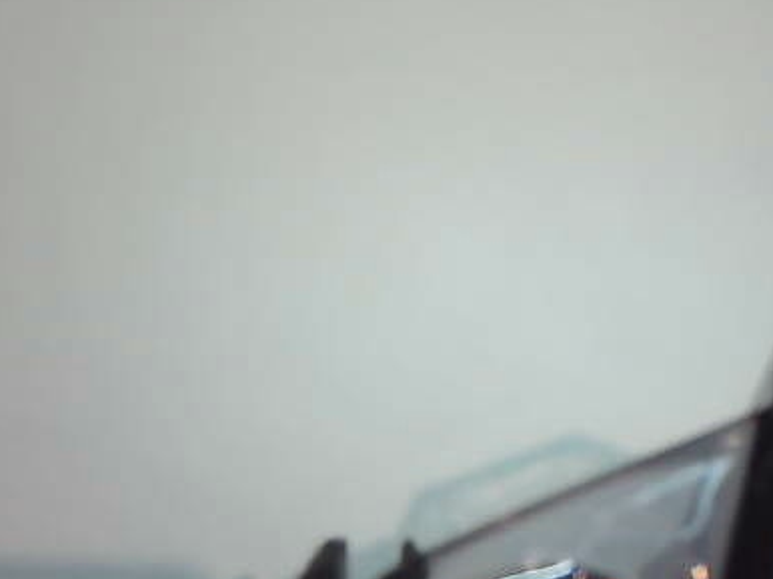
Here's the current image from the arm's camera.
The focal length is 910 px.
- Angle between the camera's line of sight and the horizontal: 58 deg
